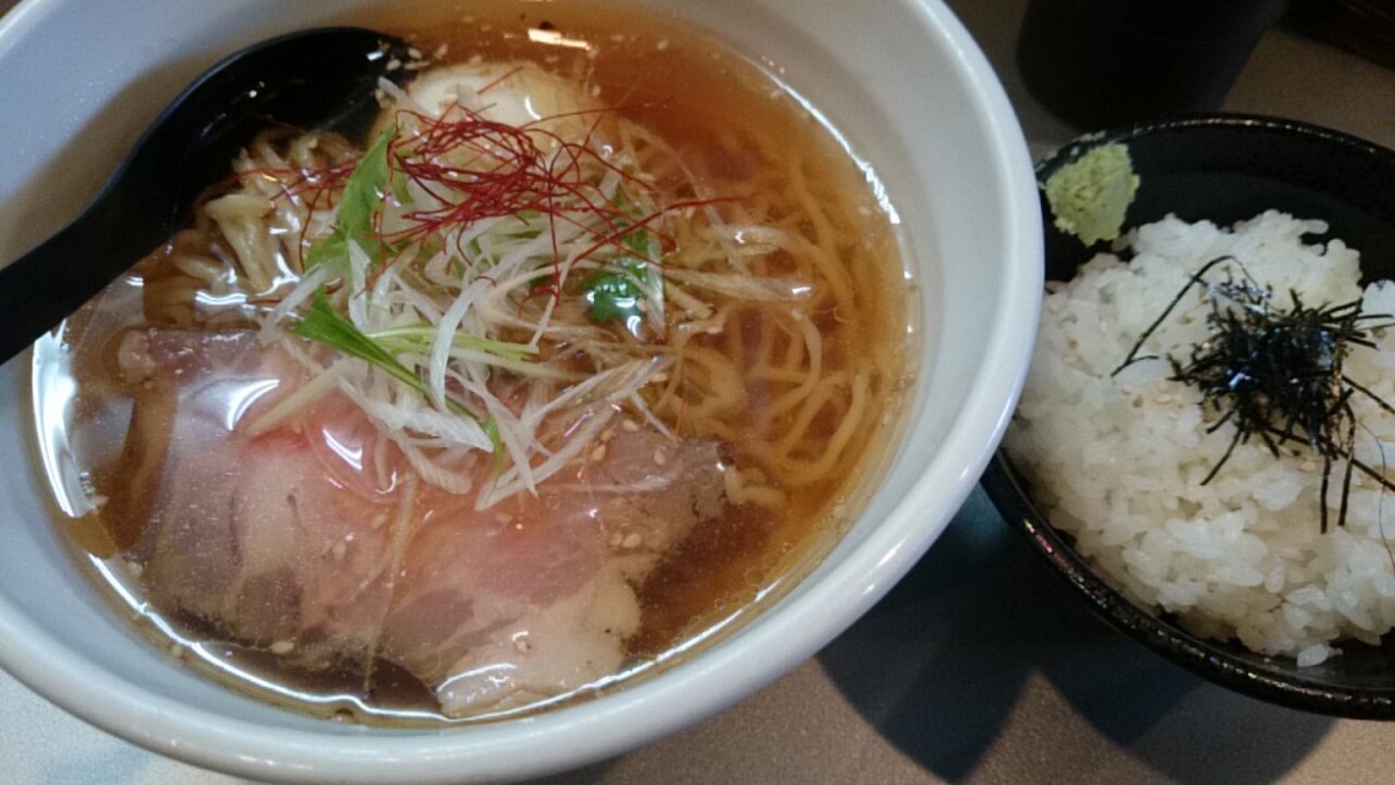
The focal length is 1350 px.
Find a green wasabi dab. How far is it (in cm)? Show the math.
Position in the image: (1093, 192)
Endpoints: (1067, 233), (1123, 146)
Apparent span = √((1123 − 1067)² + (233 − 146)²) = 103 px
True span ≈ 2.3 cm
Distance = focal length × true span ÷ apparent span = 1350 × 2.3 ÷ 103 = 30.1 cm
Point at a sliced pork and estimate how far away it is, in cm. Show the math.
Position in the image: (391, 540)
Endpoints: (127, 455), (634, 594)
Apparent span = √((634 − 127)² + (594 − 455)²) = 526 px
True span ≈ 9.9 cm
Distance = focal length × true span ÷ apparent span = 1350 × 9.9 ÷ 526 = 25.4 cm
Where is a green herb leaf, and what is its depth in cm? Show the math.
Position in the image: (360, 346)
Endpoints: (305, 312), (492, 438)
Apparent span = √((492 − 305)² + (438 − 312)²) = 225 px
True span ≈ 4.2 cm
Distance = focal length × true span ÷ apparent span = 1350 × 4.2 ÷ 225 = 25.2 cm
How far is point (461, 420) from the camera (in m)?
0.256
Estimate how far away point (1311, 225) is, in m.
0.311
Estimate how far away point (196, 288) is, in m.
0.282
